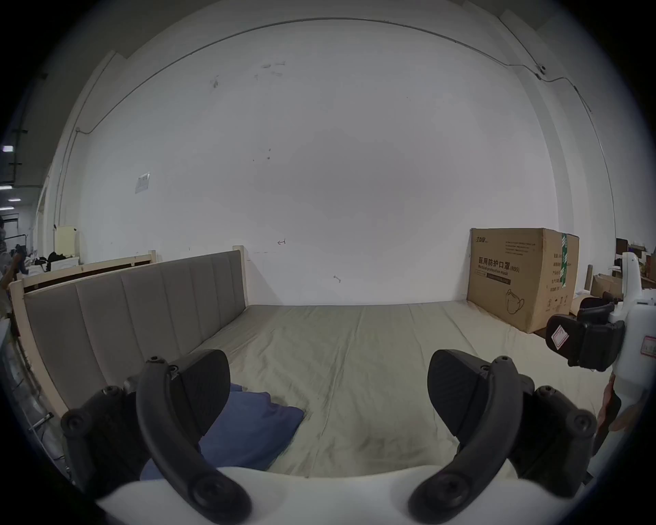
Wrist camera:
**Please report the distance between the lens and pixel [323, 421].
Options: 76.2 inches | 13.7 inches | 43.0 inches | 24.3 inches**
13.7 inches

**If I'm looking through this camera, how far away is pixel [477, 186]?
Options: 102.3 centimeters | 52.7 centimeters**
102.3 centimeters

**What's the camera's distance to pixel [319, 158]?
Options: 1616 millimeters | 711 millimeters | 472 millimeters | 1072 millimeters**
1072 millimeters

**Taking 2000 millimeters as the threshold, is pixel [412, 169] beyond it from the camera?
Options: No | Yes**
No

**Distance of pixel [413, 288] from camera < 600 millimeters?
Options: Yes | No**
No

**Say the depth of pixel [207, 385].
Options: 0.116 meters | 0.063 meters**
0.063 meters

